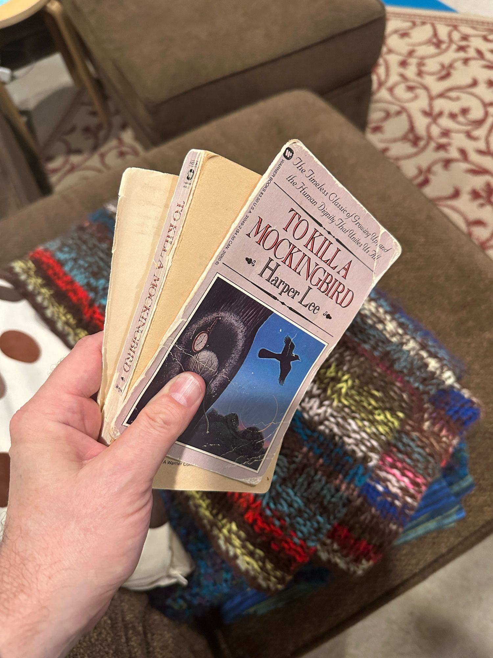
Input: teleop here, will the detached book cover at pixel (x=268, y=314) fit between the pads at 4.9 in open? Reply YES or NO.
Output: YES
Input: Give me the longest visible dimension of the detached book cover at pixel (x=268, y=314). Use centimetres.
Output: 17.1 cm
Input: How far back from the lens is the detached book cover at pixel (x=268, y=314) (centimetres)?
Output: 29.0 cm
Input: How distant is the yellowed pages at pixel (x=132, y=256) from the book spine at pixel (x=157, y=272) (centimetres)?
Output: 2.5 cm
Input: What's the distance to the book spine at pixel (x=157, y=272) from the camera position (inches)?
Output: 10.9 in
